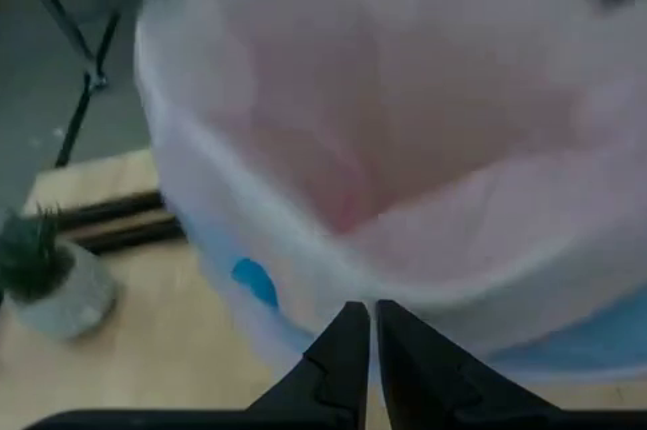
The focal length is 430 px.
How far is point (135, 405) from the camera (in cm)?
41.8
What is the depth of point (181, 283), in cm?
49.5
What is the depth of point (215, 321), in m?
0.46
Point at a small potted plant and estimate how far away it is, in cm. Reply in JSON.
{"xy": [55, 281], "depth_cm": 44.1}
